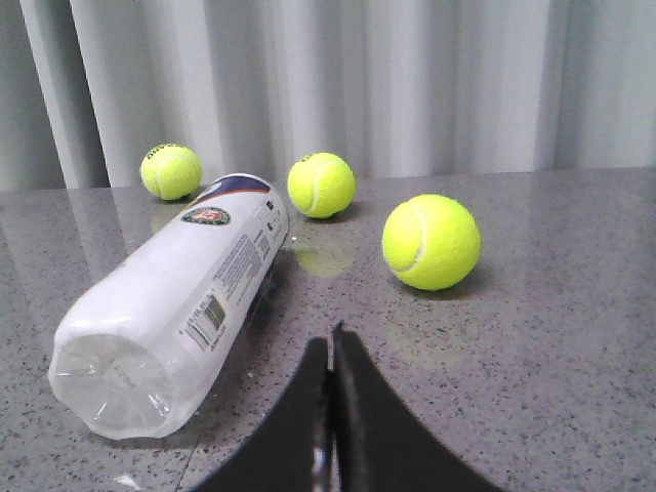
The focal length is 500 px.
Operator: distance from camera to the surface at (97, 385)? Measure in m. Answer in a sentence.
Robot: The camera is separated from the surface at (97, 385) by 0.220 metres.
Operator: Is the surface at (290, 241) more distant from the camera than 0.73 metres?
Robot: no
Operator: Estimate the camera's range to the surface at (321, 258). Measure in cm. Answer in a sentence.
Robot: Relative to the camera, the surface at (321, 258) sits at a depth of 41.5 centimetres.
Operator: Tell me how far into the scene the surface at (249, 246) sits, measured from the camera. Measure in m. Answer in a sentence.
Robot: The z-distance from the camera to the surface at (249, 246) is 0.309 metres.
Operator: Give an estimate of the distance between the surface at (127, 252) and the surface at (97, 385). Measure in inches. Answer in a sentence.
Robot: The direct distance between the surface at (127, 252) and the surface at (97, 385) works out to 10.0 inches.
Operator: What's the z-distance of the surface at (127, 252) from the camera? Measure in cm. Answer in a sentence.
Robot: From where the picture was taken, the surface at (127, 252) is about 45.7 centimetres away.
